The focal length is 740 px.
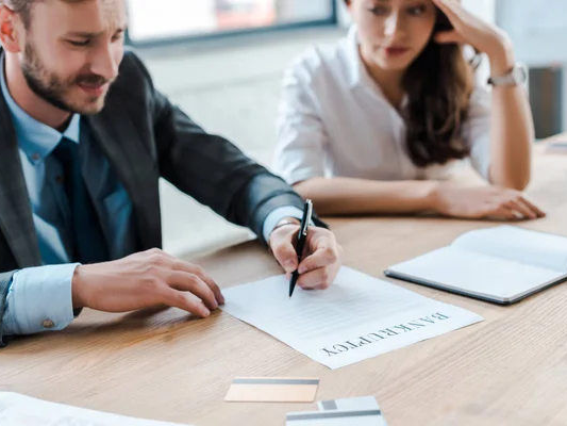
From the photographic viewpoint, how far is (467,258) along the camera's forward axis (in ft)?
4.05

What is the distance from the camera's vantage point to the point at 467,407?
30.1 inches

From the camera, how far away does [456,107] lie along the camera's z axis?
6.17 ft

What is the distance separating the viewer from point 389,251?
1.31 metres

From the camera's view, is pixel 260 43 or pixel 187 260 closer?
pixel 187 260

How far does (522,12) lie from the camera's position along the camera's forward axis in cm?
224

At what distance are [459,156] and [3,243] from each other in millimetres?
1123

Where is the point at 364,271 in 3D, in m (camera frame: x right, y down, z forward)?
(0.13, 0.10, 1.22)

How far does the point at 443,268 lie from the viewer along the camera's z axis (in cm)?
118

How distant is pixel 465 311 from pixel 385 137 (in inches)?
37.4

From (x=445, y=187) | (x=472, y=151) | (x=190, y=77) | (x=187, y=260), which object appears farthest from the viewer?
(x=190, y=77)

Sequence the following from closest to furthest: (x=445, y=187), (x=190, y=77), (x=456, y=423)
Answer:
(x=456, y=423) → (x=445, y=187) → (x=190, y=77)

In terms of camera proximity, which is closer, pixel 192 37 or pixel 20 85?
pixel 20 85

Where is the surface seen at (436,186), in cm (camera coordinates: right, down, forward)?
(32, -6, 157)

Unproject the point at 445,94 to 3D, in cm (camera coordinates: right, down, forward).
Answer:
(41, -30, 186)

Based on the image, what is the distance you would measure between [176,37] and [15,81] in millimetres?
1595

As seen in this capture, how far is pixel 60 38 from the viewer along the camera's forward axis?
1.28m

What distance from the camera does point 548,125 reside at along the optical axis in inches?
106

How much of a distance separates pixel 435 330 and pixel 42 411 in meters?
0.49

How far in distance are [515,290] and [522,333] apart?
0.14m

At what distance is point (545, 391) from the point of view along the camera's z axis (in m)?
0.79

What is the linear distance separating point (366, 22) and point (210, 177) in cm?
56

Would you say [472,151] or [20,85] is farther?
[472,151]
